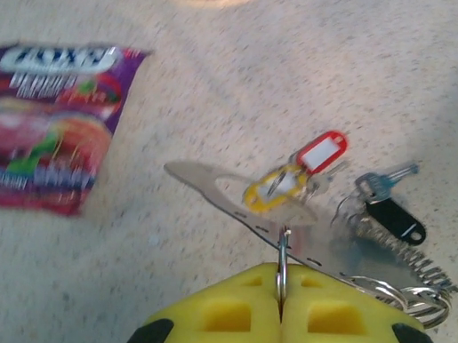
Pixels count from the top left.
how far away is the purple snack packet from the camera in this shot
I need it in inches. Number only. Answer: 9.9
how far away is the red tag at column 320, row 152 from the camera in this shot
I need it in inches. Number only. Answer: 10.7
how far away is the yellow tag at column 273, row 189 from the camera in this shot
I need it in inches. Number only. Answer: 10.2
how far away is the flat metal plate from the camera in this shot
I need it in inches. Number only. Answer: 10.3
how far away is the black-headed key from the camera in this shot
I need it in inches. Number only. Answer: 9.7
